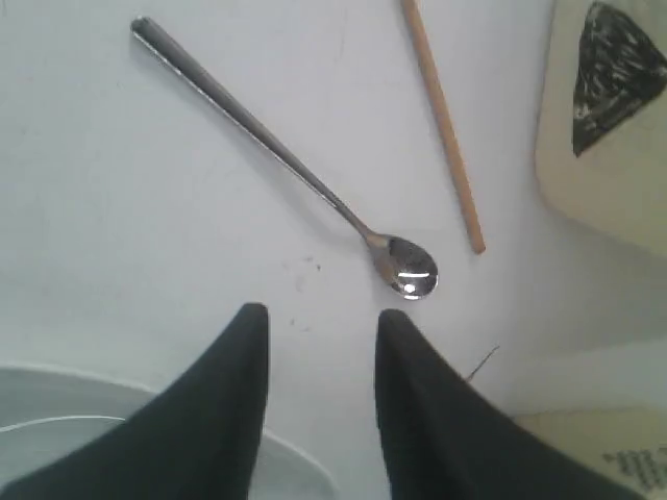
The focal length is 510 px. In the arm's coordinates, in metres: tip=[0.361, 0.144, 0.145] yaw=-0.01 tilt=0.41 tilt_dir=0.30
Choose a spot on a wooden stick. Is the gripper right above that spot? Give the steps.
Wooden stick: at (429, 72)
Spot straight below the gripper: (215, 232)
Gap right in the image ≈ 0.115 m
Gap up in the image ≈ 0.077 m
Image right, in the arm's axes = (cos(yaw), sin(yaw)) = (cos(-0.01), sin(-0.01)) = (1.000, -0.010)
Image up, in the arm's axes = (-sin(yaw), cos(yaw)) = (0.010, 1.000)
Move = gap right * image right + gap up * image up = 0.115 * (1.000, -0.010) + 0.077 * (0.010, 1.000) = (0.116, 0.076) m
Target = tip + move = (0.361, 0.144) + (0.116, 0.076) = (0.477, 0.220) m
Length of the move = sqrt(0.116^2 + 0.076^2) = 0.139 m
Lined up (within 0.02 m)? 0.139 >= 0.02, so no
